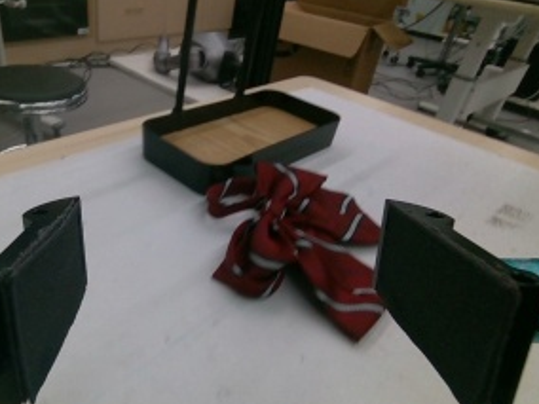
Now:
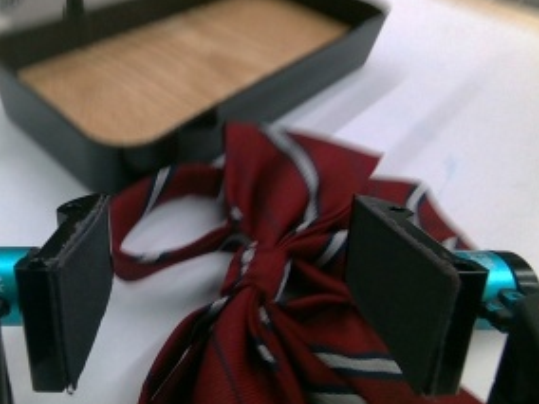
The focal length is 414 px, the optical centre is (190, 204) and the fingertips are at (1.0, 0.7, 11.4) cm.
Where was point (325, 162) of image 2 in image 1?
[301, 177]
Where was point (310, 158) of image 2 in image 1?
[295, 175]
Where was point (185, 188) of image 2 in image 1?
[238, 190]
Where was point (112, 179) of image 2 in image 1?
[205, 182]
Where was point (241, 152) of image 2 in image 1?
[264, 173]
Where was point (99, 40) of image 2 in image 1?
[187, 126]
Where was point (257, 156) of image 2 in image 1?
[270, 174]
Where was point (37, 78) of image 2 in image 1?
[167, 139]
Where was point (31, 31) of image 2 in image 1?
[160, 117]
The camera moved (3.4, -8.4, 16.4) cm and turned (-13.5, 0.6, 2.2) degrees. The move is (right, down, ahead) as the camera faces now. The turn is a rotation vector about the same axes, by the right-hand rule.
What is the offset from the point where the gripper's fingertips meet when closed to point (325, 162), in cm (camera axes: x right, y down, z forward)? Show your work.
Same point in image 1: (301, 177)
Lens distortion: small
Without the rotation = (301, 177) rotated by (13.5, -0.6, -2.2) degrees = (298, 71)
Parallax in y = 71 - 162 = -91 px
Pixels from centre = 71 - 204 = -133 px
Depth = (focal length * move down - pixels from centre * move ahead) / parallax = (414 * (-8.4) - (-133) * 16.4) / (-91) = (-3477.6 - (-2181.2)) / (-91) = -1296.4 / (-91) = 14.2 cm
Right of the camera = (x - centre x) * depth / focal length = (325 - 190) * 14.2 / 414 = 4.6 cm
Down from the camera = (y - centre y) * depth / focal length = (162 - 204) * 14.2 / 414 = -1.4 cm
From the fingertips = (right, down, depth) - fingertips = (4.6, -1.4, 14.2) - (1.0, 0.7, 11.4) = (3.6, -2.1, 2.8) cm
If I closed now, would that point be between the fingertips? no
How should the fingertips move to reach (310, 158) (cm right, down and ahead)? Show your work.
Same point in image 1: (295, 175)
Lens distortion: small
Without the rotation = (295, 175) rotated by (13.5, -0.6, -2.2) degrees = (292, 69)
Parallax in y = 69 - 158 = -89 px
Pixels from centre = 69 - 204 = -135 px
Depth = (focal length * move down - pixels from centre * move ahead) / parallax = (414 * (-8.4) - (-135) * 16.4) / (-89) = (-3477.6 - (-2214)) / (-89) = -1263.6 / (-89) = 14.2 cm
Right of the camera = (x - centre x) * depth / focal length = (310 - 190) * 14.2 / 414 = 4.1 cm
Down from the camera = (y - centre y) * depth / focal length = (158 - 204) * 14.2 / 414 = -1.6 cm
From the fingertips = (right, down, depth) - fingertips = (4.1, -1.6, 14.2) - (1.0, 0.7, 11.4) = (3.1, -2.3, 2.8) cm
If I closed now, would that point be between the fingertips? no
